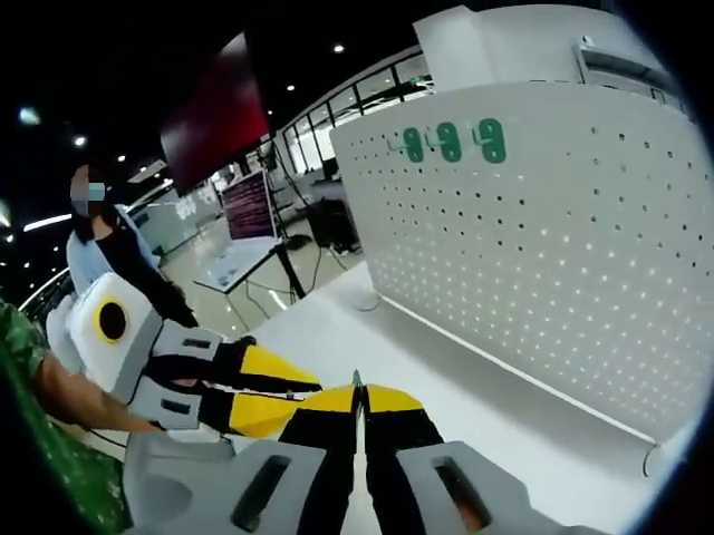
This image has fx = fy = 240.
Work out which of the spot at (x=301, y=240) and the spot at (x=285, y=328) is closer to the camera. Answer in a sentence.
Between the spot at (x=301, y=240) and the spot at (x=285, y=328), the lens is nearest to the spot at (x=285, y=328).
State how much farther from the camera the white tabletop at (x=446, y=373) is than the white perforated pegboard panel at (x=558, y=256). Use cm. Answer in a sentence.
Along the optical axis, the white tabletop at (x=446, y=373) is offset behind the white perforated pegboard panel at (x=558, y=256) by 16.1 centimetres.
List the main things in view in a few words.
Pegboard, green hooked pieces, grippers, tables, screens, person
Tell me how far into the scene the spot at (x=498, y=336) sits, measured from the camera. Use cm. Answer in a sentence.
Relative to the camera, the spot at (x=498, y=336) sits at a depth of 29.1 centimetres.
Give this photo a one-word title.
Grippers
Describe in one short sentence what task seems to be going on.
Two yellow-tipped grippers seem to be handling a small item in front of a board with green hooked pieces.
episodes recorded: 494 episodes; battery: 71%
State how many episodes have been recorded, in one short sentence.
494 episodes have been recorded.
